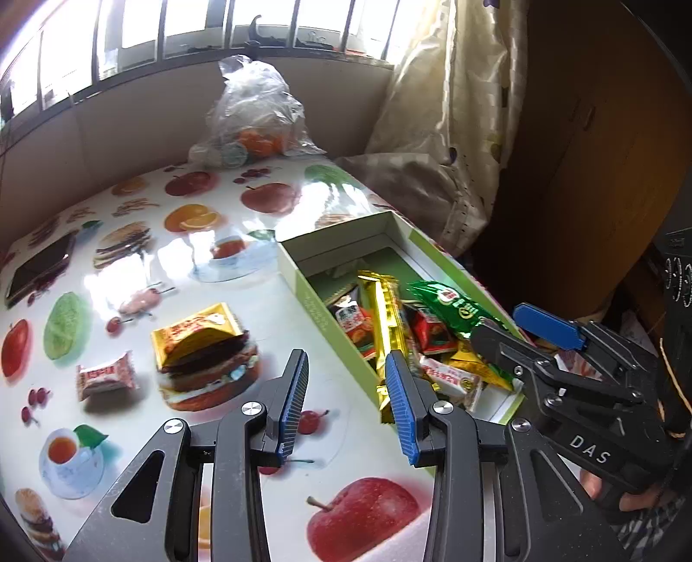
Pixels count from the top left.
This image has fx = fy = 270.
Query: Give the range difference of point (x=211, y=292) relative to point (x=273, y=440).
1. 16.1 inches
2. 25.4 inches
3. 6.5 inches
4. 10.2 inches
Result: 3. 6.5 inches
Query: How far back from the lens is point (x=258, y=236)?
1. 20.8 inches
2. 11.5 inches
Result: 2. 11.5 inches
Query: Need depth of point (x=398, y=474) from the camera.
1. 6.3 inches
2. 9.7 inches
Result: 1. 6.3 inches
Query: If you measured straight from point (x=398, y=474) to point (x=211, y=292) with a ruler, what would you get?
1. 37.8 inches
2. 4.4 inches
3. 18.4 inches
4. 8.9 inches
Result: 4. 8.9 inches
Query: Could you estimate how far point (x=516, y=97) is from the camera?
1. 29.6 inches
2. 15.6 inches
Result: 2. 15.6 inches
